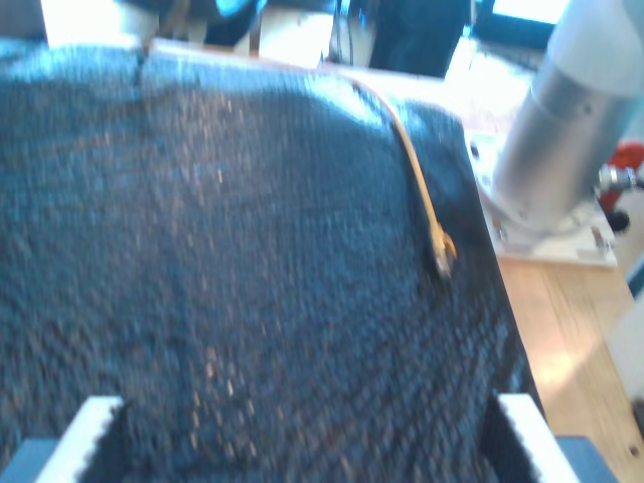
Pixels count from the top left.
Estimate how far from the lens the spot at pixel (x=12, y=329) is.
0.363 m.
Estimate how far from the lens the spot at pixel (x=168, y=76) is.
0.557 m.
Estimate how far from the lens the spot at pixel (x=415, y=382) is.
0.377 m.
Estimate how far from the lens the spot at pixel (x=136, y=65) is.
0.560 m.
Estimate how far from the lens the spot at pixel (x=538, y=345) is.
0.511 m.
Estimate how far from the lens the spot at pixel (x=117, y=314) is.
0.380 m.
How far does the camera sit from the spot at pixel (x=171, y=192)?
0.463 m.
Please estimate how far the spot at pixel (x=117, y=314) lies from the spot at pixel (x=171, y=192).
0.117 m.
